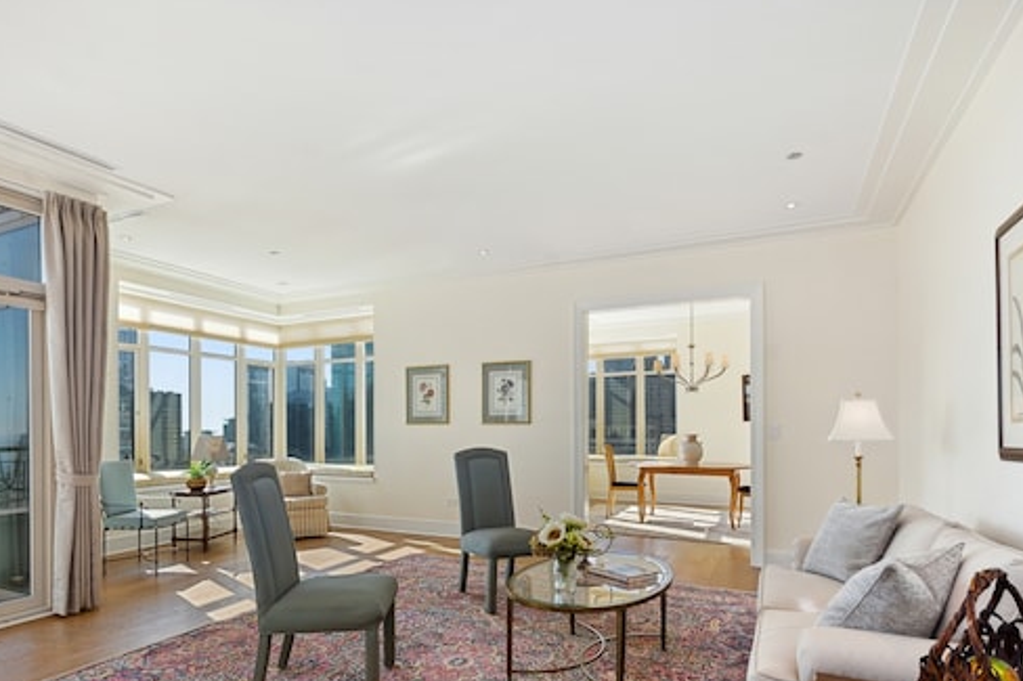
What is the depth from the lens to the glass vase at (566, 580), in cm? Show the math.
Opposite edges: (566, 559), (566, 598)
Actual size across the view ≈ 19.8 cm
Size in the image = 598 - 559 = 39 px
Focal length ≈ 610 px
Depth = focal length · actual size / size in the image = 610 · 19.8 / 39 = 309.7 cm
